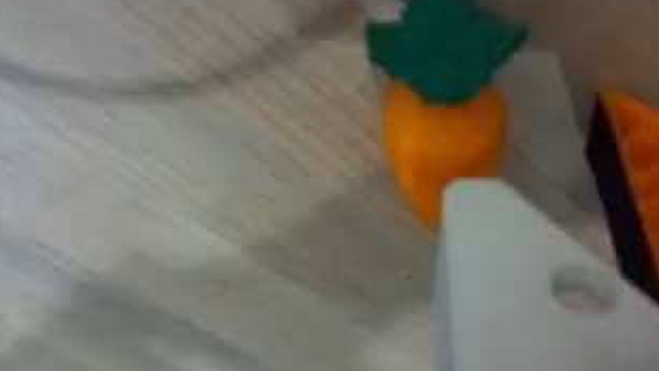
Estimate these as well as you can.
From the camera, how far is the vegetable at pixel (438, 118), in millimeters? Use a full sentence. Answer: From where the picture was taken, the vegetable at pixel (438, 118) is about 185 millimetres away.
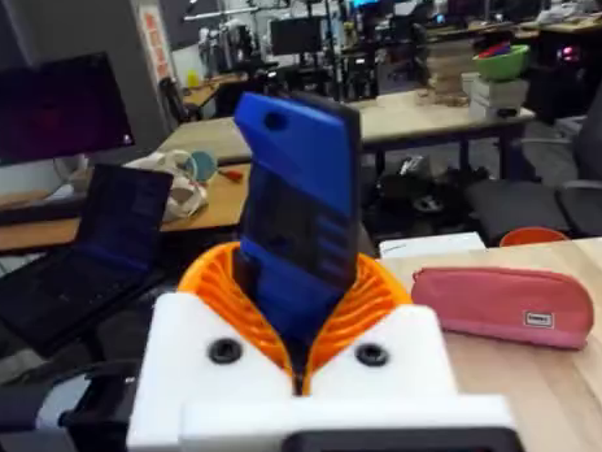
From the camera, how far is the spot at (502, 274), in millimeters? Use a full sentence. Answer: From where the picture was taken, the spot at (502, 274) is about 675 millimetres away.
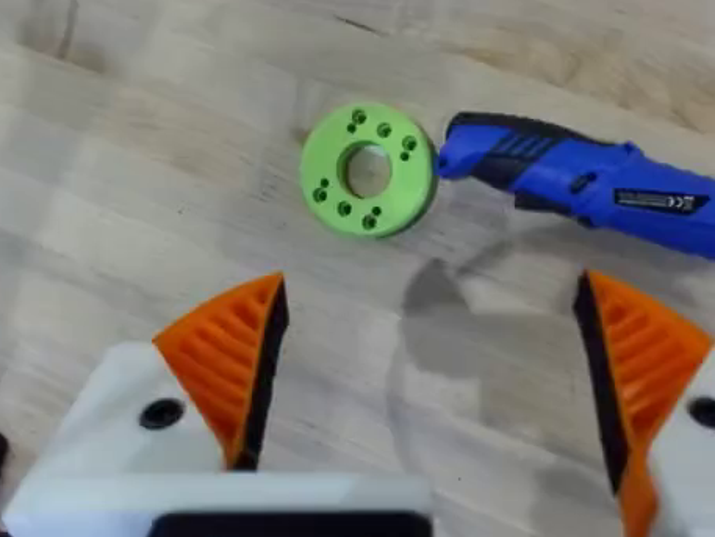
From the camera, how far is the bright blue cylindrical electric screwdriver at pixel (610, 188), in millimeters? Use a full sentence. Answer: From where the picture was taken, the bright blue cylindrical electric screwdriver at pixel (610, 188) is about 303 millimetres away.
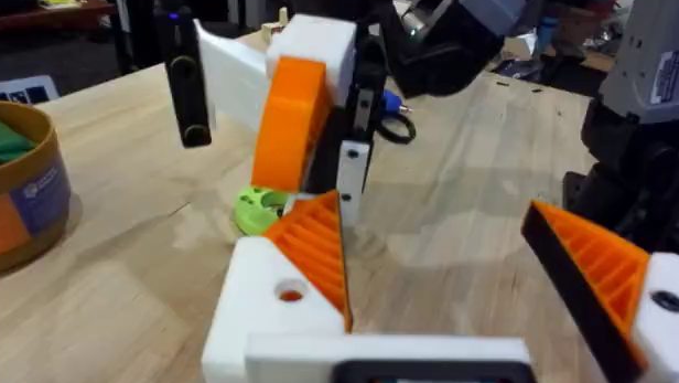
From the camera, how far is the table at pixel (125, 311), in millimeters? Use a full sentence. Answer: From where the picture was taken, the table at pixel (125, 311) is about 316 millimetres away.
